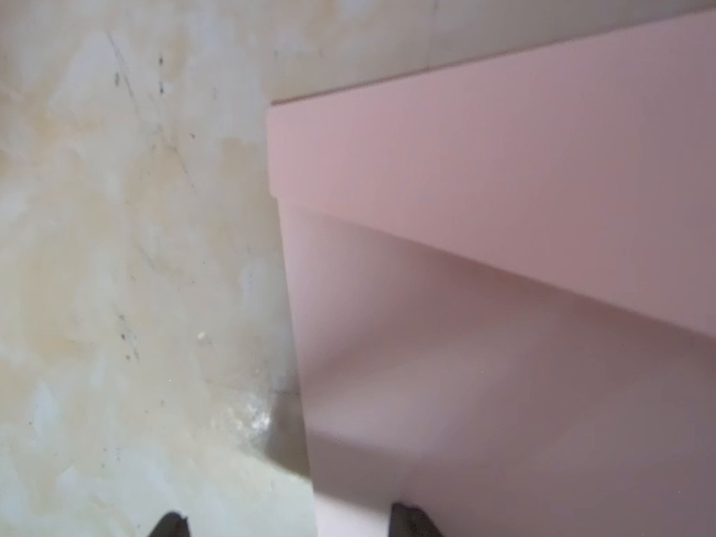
Operator: L/R offset to the pink envelope at (648, 302) from the tips?
Robot: 5.6 centimetres to the right or so.
Operator: Homework: in the wrist camera image, how far above or below the gripper axis is the pink envelope at (648, 302)?
Robot: 5.1 centimetres up in the tool frame.
